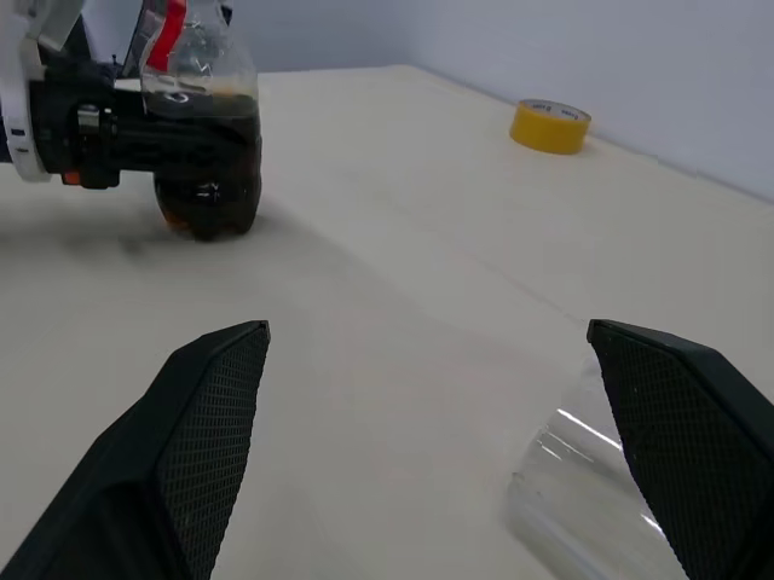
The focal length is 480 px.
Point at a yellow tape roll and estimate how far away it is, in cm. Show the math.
Location: (550, 125)
Edge pixels: (514, 117), (584, 136)
Size in pixels = sqrt((584 - 514)^2 + (136 - 117)^2) = 73 px
Real size: about 8.2 cm
Distance = focal length * real size / size in pixels = 480 * 8.2 / 73 = 53.9 cm
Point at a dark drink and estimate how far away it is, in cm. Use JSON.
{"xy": [230, 203], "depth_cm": 29.6}
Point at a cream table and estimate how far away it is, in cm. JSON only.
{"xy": [399, 242], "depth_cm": 34.3}
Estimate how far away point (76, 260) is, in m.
0.278
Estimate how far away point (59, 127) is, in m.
0.235
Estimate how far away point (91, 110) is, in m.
0.239
